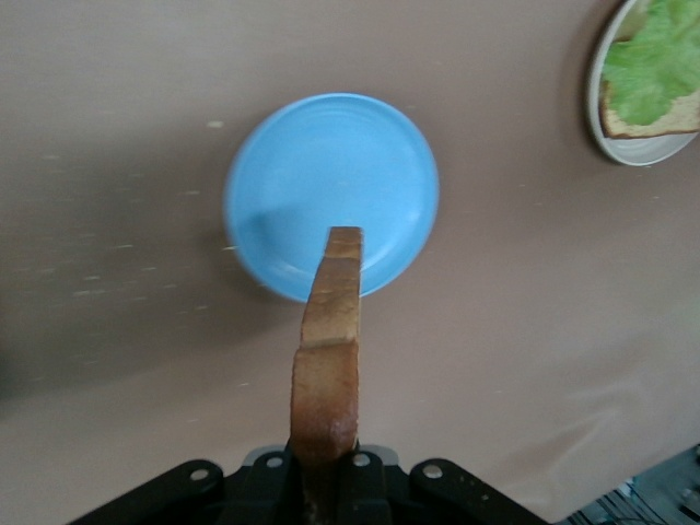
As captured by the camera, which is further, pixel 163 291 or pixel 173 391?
pixel 173 391

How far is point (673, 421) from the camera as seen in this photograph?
0.830 meters

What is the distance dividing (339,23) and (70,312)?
0.343m

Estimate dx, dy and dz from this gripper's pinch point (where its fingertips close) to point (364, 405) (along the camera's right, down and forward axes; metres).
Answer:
(0.025, 0.113, 0.375)

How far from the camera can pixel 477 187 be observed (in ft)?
1.517

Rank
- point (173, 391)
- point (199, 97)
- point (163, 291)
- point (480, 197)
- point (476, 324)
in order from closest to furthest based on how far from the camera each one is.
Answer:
point (199, 97) < point (163, 291) < point (173, 391) < point (480, 197) < point (476, 324)

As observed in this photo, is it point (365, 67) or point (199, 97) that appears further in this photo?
point (365, 67)

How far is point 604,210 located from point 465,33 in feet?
0.985

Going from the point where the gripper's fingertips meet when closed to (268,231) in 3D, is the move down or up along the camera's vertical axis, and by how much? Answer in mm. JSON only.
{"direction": "up", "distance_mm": 96}

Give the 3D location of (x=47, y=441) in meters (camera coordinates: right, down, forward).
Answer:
(-0.303, 0.173, 0.417)

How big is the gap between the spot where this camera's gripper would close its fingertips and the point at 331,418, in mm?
52

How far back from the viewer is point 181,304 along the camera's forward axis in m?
0.405

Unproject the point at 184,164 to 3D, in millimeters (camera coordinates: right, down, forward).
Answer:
(-143, -87, 356)

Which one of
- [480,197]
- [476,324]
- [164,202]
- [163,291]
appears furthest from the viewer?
[476,324]

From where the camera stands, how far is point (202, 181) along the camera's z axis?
1.202ft

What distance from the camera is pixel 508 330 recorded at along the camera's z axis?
1.870ft

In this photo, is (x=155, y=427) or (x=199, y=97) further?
(x=155, y=427)

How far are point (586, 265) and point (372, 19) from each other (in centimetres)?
42.0

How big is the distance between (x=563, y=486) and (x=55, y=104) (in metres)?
0.947

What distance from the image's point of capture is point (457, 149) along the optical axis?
0.436 metres

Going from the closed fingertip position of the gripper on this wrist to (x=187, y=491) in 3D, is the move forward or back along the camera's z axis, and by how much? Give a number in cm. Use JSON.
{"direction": "back", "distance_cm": 6.2}

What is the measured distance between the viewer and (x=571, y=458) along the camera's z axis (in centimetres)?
76.1

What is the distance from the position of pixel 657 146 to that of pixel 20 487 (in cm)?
79.3

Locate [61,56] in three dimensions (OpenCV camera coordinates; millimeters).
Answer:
(-209, -151, 301)

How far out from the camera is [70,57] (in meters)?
0.303

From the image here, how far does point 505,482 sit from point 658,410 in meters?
0.337

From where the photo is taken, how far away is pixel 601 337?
64.3cm
